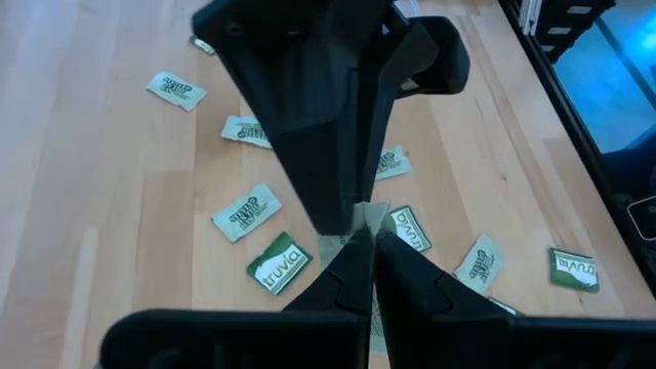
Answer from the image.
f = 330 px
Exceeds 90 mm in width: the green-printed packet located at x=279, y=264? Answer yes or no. No
